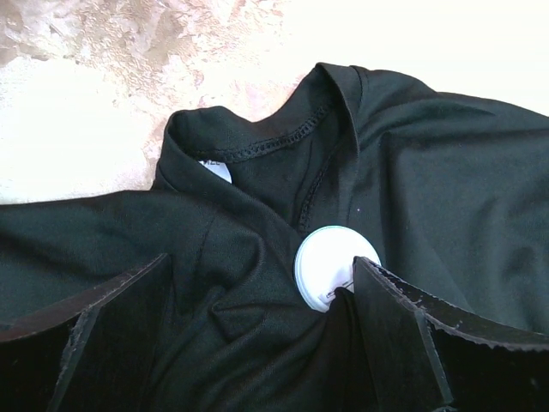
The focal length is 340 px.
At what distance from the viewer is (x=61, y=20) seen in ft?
0.606

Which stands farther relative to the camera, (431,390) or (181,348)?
(181,348)

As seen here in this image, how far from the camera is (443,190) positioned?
0.552 feet

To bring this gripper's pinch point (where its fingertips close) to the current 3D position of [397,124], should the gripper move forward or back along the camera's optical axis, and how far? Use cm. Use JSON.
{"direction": "forward", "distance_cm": 2.5}

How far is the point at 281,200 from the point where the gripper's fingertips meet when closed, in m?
0.032

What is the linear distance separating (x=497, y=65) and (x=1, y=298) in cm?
28.4

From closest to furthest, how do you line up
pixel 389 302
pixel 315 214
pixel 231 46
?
1. pixel 389 302
2. pixel 315 214
3. pixel 231 46

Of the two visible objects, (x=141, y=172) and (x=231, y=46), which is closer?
(x=141, y=172)

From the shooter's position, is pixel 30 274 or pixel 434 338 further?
pixel 30 274

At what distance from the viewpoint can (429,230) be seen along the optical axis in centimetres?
16.1

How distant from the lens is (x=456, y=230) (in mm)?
165

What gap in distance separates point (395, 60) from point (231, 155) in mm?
119

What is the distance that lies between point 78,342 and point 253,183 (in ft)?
0.324

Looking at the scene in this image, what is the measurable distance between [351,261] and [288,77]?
0.109 metres

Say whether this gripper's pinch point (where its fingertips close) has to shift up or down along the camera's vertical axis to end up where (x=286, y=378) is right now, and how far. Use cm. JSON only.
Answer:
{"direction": "down", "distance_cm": 3.9}

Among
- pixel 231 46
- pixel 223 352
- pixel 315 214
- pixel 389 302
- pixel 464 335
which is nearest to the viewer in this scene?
pixel 464 335

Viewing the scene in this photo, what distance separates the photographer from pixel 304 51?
194 mm

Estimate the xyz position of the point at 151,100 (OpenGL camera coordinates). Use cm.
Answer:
(-6.8, 5.7, -17.7)

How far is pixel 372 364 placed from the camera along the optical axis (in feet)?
0.393

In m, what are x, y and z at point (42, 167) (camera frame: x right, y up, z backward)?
(-0.116, 0.020, -0.162)

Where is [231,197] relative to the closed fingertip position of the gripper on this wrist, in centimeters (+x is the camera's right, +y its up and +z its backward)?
(-1.4, 2.9, -0.1)

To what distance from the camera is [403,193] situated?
162 mm

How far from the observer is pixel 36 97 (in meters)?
0.171

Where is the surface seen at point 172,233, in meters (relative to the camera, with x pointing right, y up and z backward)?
(-0.046, -0.011, -0.142)

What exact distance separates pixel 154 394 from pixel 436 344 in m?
0.106

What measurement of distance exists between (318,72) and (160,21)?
97 mm

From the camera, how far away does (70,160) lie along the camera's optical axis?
0.537 ft
